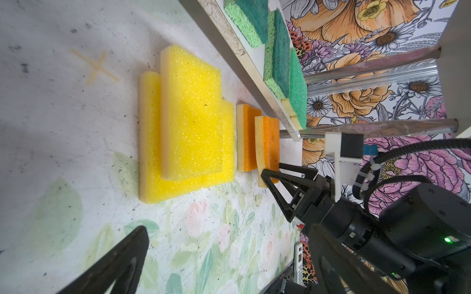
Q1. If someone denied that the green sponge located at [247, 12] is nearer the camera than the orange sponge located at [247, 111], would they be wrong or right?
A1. wrong

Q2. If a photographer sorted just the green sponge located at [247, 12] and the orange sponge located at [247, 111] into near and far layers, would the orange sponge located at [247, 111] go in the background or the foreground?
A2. the background

